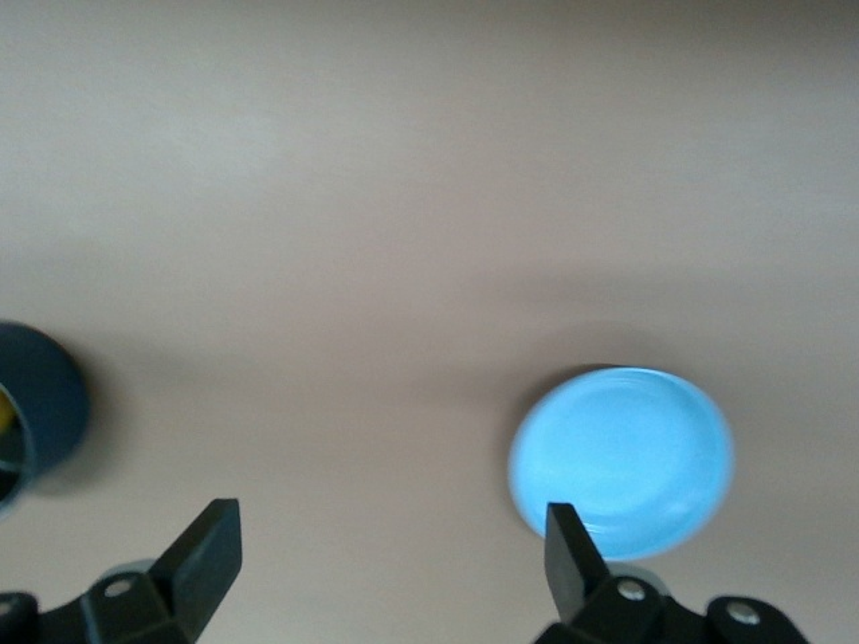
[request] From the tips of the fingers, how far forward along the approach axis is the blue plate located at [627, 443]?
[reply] 32.1cm.
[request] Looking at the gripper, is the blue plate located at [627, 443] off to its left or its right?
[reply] Right.
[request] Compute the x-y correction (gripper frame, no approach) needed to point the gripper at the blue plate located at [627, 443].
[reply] Right 20.0cm; down 9.2cm.
